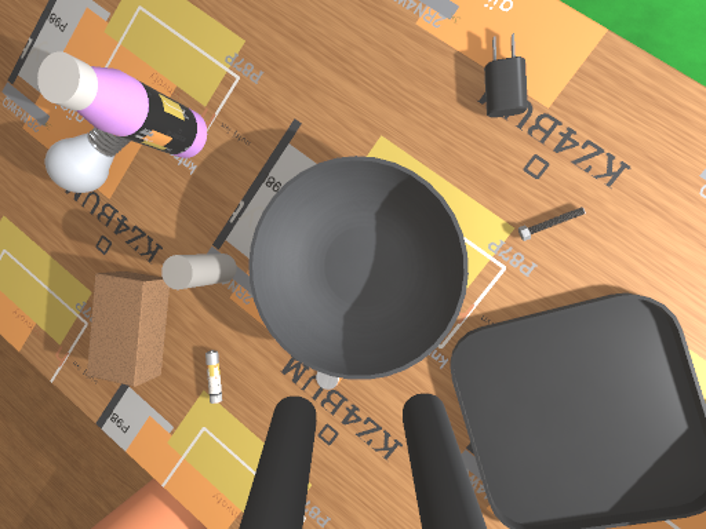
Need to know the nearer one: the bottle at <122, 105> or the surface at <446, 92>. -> The bottle at <122, 105>.
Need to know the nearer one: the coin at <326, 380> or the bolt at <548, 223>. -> The bolt.
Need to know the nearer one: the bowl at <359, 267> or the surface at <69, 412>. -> The bowl at <359, 267>.
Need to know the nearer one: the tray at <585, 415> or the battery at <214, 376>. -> The tray.
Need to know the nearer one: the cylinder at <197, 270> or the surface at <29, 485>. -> The cylinder at <197, 270>.
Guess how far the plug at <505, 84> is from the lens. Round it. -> 0.29 m.
